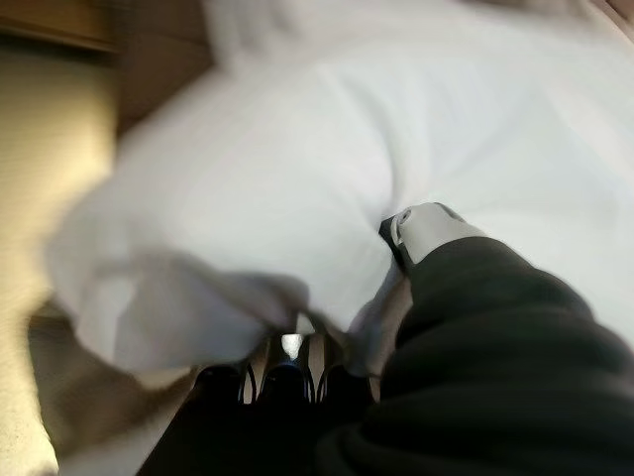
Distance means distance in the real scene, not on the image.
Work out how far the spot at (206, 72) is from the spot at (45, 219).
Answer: 32.8 cm
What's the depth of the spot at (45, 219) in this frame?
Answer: 45.2 cm
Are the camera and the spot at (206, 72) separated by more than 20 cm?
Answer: yes
